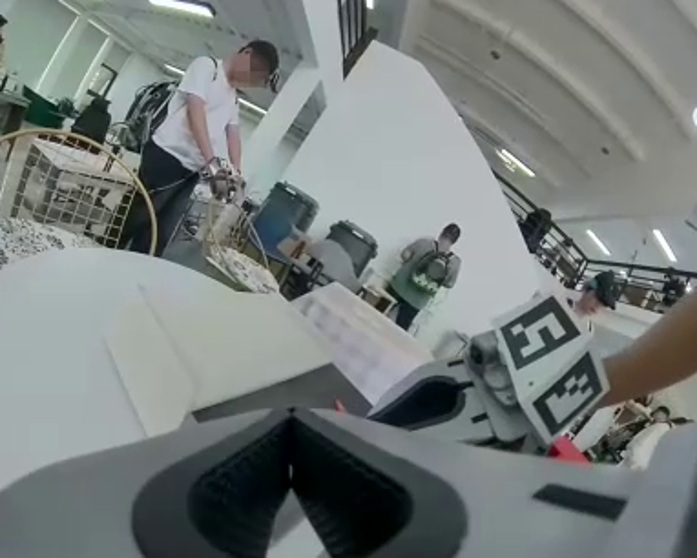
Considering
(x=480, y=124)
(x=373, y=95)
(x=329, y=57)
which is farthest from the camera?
(x=480, y=124)

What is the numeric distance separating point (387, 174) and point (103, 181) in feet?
10.71

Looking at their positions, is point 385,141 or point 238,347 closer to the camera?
point 238,347

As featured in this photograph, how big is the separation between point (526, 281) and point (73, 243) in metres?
4.74

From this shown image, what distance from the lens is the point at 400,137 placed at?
11.764 ft

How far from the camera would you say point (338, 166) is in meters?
3.63

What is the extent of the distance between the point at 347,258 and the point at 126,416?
90.85 inches

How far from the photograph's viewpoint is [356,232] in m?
3.08

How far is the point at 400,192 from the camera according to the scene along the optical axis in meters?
3.66

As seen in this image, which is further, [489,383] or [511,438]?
[489,383]

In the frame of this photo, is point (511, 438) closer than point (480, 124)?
Yes

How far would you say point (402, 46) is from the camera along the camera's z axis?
4.82 metres

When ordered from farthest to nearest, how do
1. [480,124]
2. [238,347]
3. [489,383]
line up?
[480,124] → [238,347] → [489,383]

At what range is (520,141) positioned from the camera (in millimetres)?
6720

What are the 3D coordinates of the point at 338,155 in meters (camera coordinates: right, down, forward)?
(-0.099, -1.694, 3.615)

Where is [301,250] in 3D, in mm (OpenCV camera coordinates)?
(-480, -298, 2833)

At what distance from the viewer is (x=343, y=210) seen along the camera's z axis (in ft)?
12.06

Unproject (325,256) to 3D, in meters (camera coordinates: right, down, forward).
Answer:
(-0.188, -0.192, 2.299)

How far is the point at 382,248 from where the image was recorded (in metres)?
3.73

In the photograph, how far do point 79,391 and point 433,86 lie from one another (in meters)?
4.63

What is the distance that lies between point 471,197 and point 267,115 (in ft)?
9.36

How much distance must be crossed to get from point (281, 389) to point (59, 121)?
229.14 inches

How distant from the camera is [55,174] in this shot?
86.8cm
